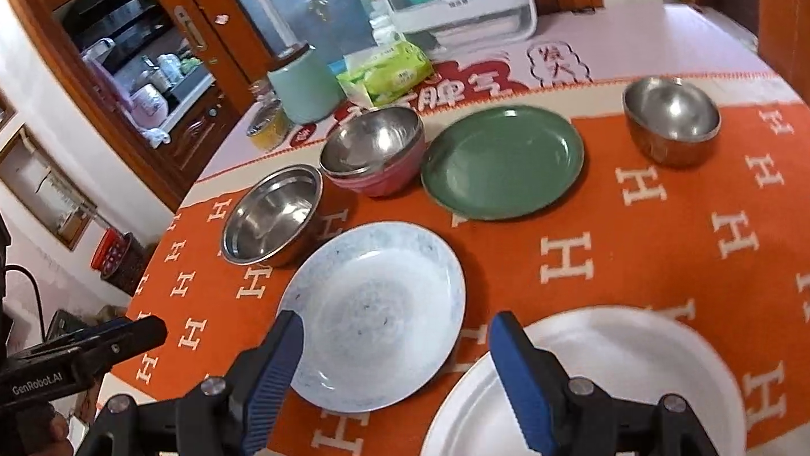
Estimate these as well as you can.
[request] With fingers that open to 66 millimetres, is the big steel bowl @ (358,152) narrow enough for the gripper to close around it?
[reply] No.
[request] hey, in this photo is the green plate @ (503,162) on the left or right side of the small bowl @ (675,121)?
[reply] Left.
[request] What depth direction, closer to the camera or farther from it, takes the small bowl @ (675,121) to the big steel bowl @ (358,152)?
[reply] Farther.
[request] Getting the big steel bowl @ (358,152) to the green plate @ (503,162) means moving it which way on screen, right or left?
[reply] Right.
